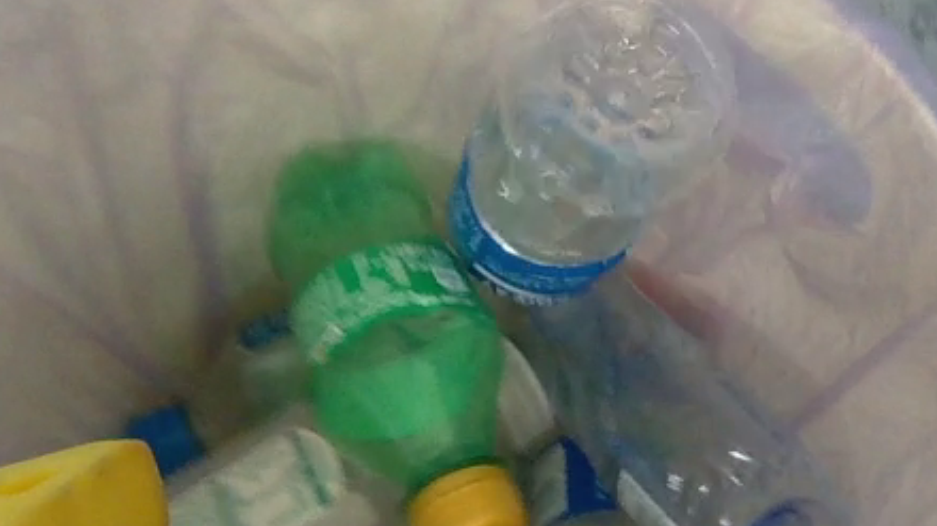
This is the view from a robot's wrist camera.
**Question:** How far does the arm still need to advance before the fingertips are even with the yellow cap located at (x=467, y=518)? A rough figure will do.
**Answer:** Looks like 9 centimetres.

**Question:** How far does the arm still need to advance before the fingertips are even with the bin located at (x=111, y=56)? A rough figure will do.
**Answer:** Looks like 14 centimetres.

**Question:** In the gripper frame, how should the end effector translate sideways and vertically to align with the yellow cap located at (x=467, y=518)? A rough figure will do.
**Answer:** It's 3 centimetres left and 10 centimetres down.

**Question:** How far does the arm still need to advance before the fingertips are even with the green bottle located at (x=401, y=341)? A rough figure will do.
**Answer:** Looks like 14 centimetres.

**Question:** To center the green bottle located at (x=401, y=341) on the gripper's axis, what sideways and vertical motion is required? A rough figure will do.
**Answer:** Move 5 centimetres left and 8 centimetres down.

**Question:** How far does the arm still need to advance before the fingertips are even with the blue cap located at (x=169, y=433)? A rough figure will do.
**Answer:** Looks like 17 centimetres.

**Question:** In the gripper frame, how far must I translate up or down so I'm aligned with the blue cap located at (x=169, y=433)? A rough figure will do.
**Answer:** Go 15 centimetres down.

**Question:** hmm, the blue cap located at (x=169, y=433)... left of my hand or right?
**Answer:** That's left.

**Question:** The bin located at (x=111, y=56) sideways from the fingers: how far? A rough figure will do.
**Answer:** About 12 centimetres left, I think.

